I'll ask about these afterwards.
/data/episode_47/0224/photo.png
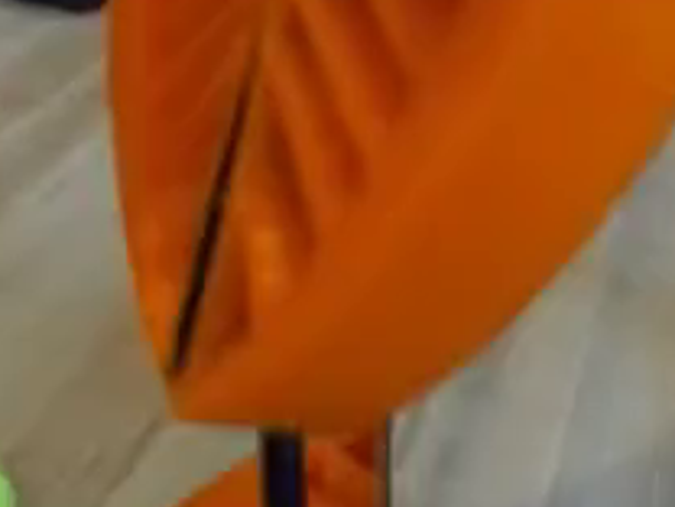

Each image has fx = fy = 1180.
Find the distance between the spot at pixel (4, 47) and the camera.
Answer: The spot at pixel (4, 47) has a depth from the camera of 767 millimetres.
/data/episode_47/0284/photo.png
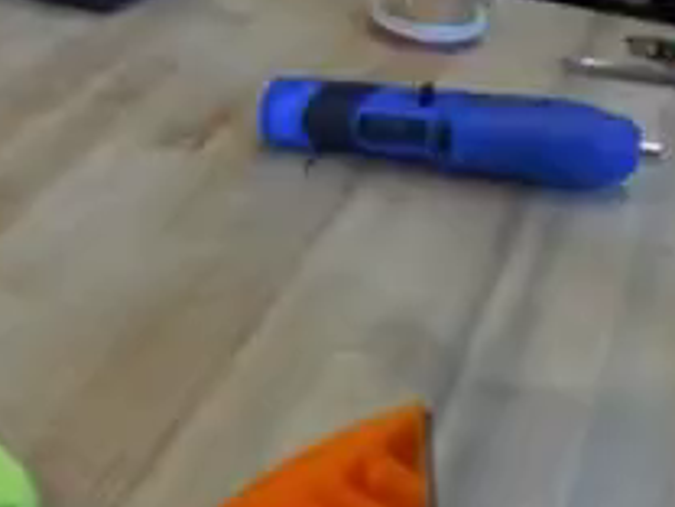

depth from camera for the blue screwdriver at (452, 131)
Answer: The scene depth at the blue screwdriver at (452, 131) is 642 millimetres.
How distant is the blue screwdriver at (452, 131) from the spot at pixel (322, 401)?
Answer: In the real scene, the spot at pixel (322, 401) and the blue screwdriver at (452, 131) are separated by 220 millimetres, point to point.
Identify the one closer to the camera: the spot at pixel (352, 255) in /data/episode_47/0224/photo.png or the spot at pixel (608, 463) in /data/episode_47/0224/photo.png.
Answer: Depth-wise, of the spot at pixel (352, 255) in /data/episode_47/0224/photo.png and the spot at pixel (608, 463) in /data/episode_47/0224/photo.png, the nearer is the spot at pixel (352, 255) in /data/episode_47/0224/photo.png.
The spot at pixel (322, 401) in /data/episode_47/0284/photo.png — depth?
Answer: The z-distance from the camera to the spot at pixel (322, 401) in /data/episode_47/0284/photo.png is 473 millimetres.
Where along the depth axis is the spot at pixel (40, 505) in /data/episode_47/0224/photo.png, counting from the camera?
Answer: The scene depth at the spot at pixel (40, 505) in /data/episode_47/0224/photo.png is 406 millimetres.
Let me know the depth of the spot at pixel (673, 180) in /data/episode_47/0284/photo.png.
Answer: The distance between the lens and the spot at pixel (673, 180) in /data/episode_47/0284/photo.png is 684 millimetres.
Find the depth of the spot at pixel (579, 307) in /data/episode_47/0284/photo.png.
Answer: Judging by eye, the spot at pixel (579, 307) in /data/episode_47/0284/photo.png is 553 millimetres from the camera.
